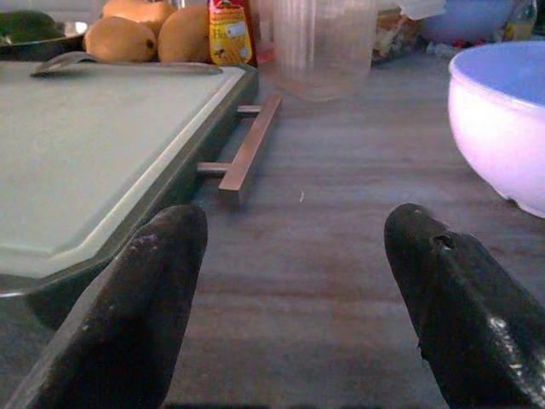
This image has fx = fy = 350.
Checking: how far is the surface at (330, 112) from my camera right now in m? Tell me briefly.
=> 0.283 m from the camera.
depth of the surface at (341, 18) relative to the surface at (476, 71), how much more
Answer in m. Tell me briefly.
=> Depth difference is 0.085 m.
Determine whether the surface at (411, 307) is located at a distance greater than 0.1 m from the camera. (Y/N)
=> N
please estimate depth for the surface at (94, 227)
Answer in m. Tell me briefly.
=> That's 0.139 m.
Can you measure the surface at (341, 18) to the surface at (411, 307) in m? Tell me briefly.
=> That's roughly 0.263 m.
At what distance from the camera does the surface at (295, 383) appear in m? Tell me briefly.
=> Roughly 0.111 m.
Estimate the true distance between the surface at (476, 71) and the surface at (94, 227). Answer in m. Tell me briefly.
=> approx 0.213 m
